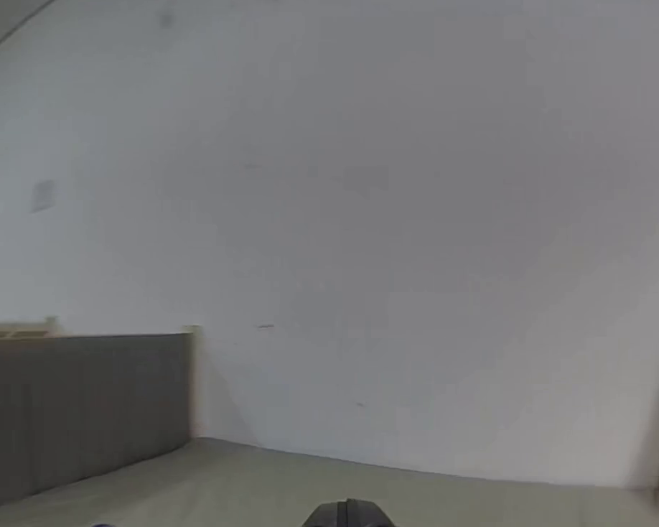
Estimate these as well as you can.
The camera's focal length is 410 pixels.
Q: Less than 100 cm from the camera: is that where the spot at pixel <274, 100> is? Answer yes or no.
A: no
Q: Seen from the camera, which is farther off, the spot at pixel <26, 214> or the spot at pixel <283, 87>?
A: The more distant is the spot at pixel <26, 214>.
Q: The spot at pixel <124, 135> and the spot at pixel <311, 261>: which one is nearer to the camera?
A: That would be the spot at pixel <311, 261>.
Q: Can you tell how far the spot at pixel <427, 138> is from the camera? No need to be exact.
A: 119 cm or so.
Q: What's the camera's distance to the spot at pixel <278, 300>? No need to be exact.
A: 128 cm, roughly.
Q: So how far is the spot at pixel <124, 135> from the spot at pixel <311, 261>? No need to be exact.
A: Looks like 112 cm.
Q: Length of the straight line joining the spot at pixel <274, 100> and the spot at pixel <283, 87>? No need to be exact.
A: 6 cm
